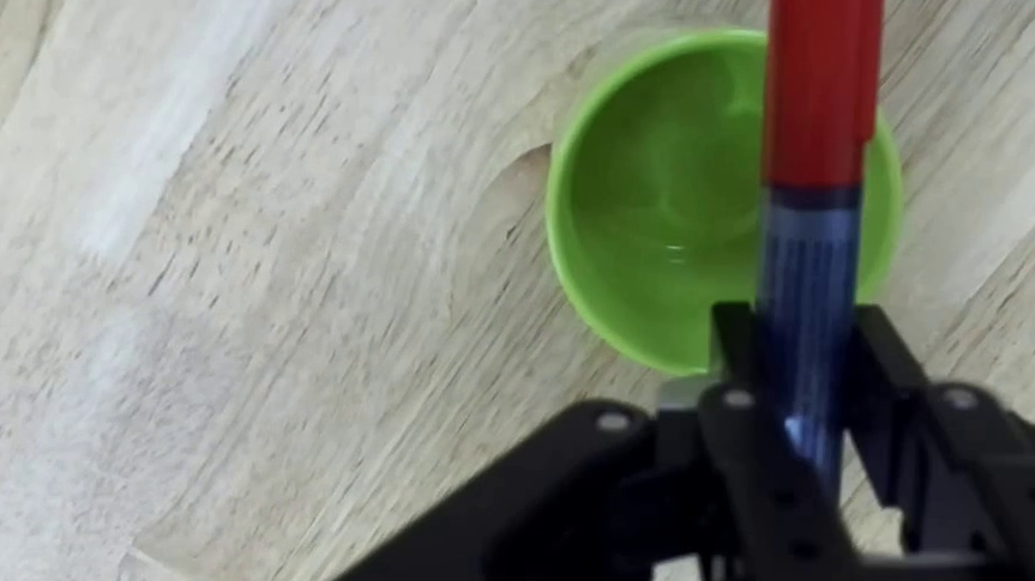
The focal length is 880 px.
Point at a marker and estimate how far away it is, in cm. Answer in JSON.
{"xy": [826, 72], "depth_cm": 14.3}
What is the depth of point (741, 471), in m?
0.103
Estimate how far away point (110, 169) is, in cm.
28.8
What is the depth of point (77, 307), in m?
0.303
